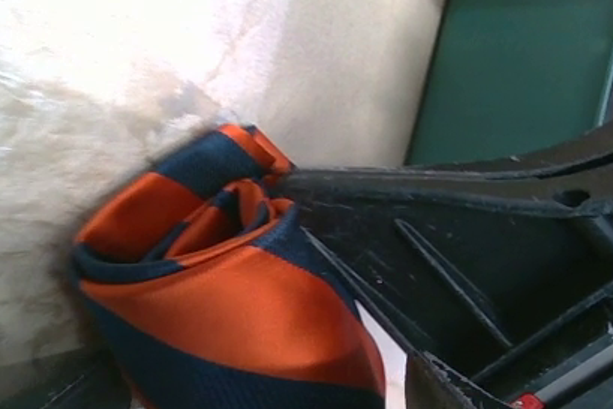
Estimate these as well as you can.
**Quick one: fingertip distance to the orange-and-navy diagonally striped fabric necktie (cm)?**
2.7

